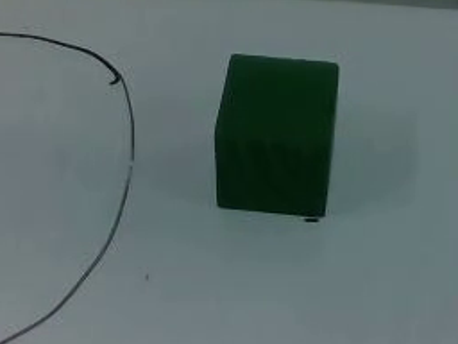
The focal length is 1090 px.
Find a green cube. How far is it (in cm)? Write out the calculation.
Pixel: (279, 101)
Opposite edges: (266, 212), (281, 60)
Span in pixels = sqrt((281 - 266)^2 + (212 - 60)^2) = 153 px
Real span ≈ 6.7 cm
Depth = focal length * real span / span in pixels = 1090 * 6.7 / 153 = 47.7 cm
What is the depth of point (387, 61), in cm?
55.3
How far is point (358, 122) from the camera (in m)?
0.525
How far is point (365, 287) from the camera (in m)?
0.459
